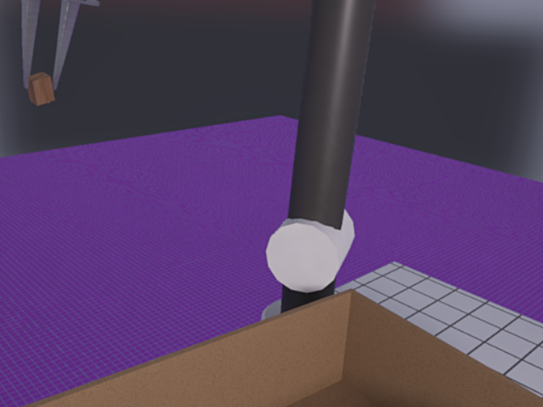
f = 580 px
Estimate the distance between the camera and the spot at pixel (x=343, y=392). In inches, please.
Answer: 26.2 inches.
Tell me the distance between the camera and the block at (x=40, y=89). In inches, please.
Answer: 30.0 inches.
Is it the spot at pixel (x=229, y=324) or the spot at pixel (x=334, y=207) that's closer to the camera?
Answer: The spot at pixel (x=334, y=207).
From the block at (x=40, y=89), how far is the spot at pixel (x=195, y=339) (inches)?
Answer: 67.9 inches.
